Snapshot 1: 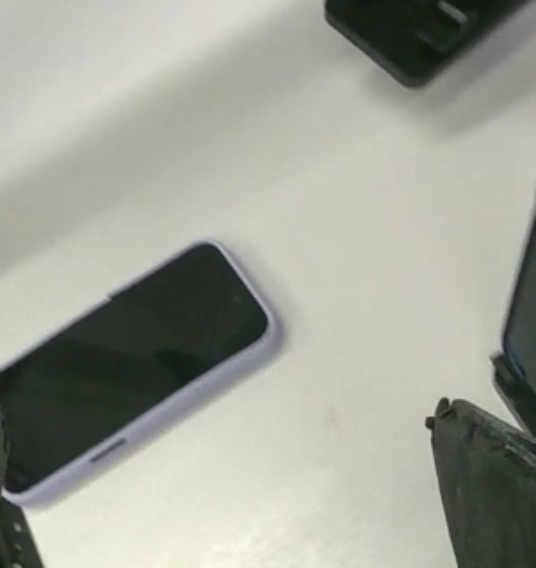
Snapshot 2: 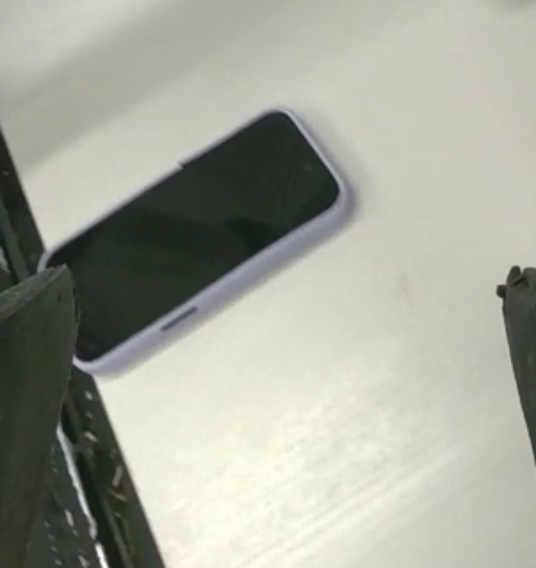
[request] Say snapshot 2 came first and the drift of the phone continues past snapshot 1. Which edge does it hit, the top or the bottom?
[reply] the bottom
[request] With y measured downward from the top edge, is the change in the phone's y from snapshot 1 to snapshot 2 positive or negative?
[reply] negative
